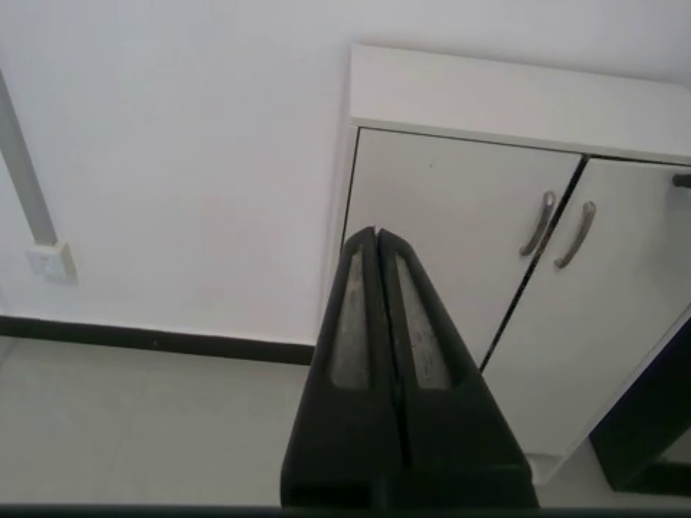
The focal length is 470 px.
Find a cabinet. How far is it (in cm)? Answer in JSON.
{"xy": [527, 108], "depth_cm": 46.4}
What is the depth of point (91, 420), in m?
0.839
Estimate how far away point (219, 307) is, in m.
0.880
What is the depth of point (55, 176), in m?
0.709
